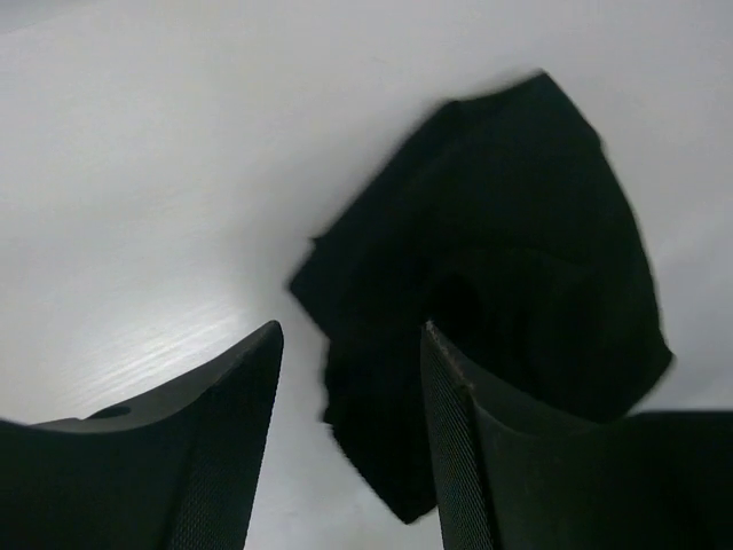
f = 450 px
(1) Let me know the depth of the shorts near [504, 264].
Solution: About 0.322 meters.
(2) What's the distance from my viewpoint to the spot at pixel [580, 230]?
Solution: About 0.339 meters from the camera.
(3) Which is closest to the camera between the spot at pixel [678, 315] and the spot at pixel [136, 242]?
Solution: The spot at pixel [136, 242] is the nearer one.
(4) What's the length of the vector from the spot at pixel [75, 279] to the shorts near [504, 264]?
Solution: They're about 0.291 meters apart.
